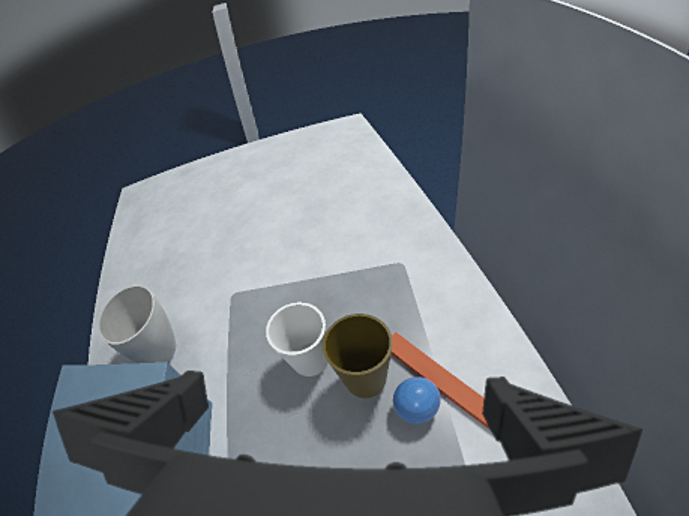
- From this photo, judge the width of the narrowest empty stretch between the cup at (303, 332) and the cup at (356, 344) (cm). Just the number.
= 0.8
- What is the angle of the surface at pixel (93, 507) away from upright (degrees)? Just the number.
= 90
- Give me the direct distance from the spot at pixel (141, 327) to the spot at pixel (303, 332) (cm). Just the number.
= 24.9
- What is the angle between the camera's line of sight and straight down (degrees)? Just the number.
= 43
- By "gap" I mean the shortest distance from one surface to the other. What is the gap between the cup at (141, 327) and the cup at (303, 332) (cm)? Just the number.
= 14.9
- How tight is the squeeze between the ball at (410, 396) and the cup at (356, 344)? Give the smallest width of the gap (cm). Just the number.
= 1.6
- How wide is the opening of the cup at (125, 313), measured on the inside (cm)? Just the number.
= 8.5
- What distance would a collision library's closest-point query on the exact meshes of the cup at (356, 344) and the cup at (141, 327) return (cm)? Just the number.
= 21.8
